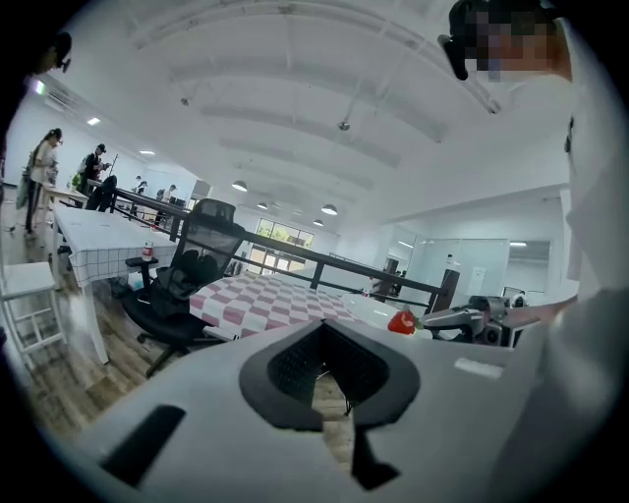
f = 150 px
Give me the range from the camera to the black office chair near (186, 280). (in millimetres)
I'd say 731 millimetres.

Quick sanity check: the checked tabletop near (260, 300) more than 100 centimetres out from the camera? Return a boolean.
false

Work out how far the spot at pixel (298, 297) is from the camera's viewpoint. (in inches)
About 37.4 inches from the camera.

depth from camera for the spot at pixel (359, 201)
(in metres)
5.378 metres, roughly.

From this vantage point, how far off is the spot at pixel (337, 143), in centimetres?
The depth is 334.0 centimetres.

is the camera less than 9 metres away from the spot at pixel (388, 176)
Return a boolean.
true

